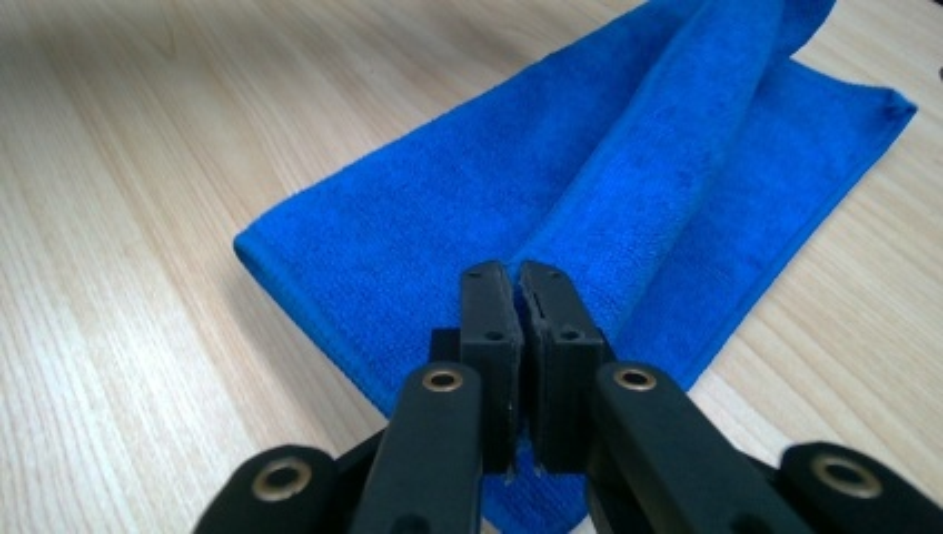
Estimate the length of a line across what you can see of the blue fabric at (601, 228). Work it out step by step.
Actual span ≈ 14.5 cm
Edge pixels: (518, 75), (687, 386)
Apparent span = √((687 - 518)² + (386 - 75)²) = 354 px
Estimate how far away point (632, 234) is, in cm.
14.8
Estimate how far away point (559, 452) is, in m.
0.079
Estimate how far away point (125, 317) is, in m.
0.148
